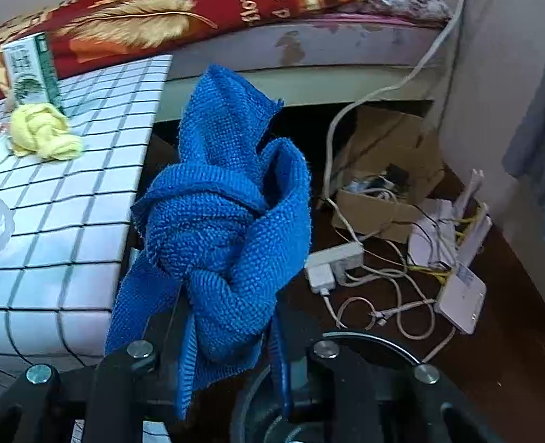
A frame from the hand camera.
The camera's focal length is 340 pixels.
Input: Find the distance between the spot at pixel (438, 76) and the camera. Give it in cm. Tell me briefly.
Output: Looking through the camera, the spot at pixel (438, 76) is about 77.0 cm away.
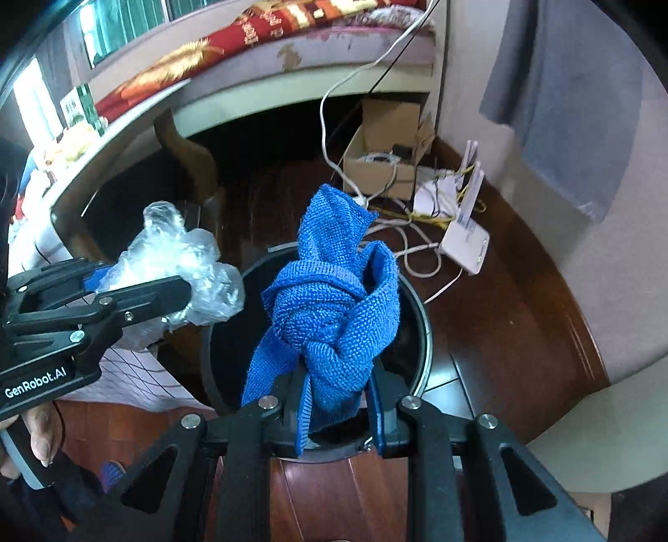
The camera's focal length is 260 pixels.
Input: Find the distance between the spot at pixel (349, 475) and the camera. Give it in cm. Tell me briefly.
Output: Looking through the camera, the spot at pixel (349, 475) is about 35.9 cm away.
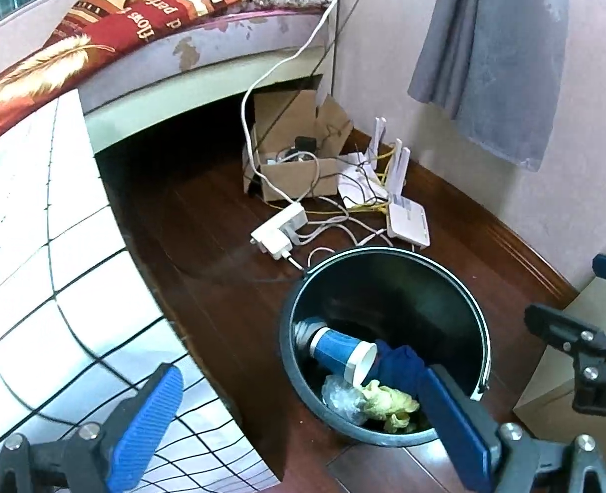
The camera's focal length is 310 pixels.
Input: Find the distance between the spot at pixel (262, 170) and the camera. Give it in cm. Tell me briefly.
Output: Looking through the camera, the spot at pixel (262, 170) is about 73.1 cm away.
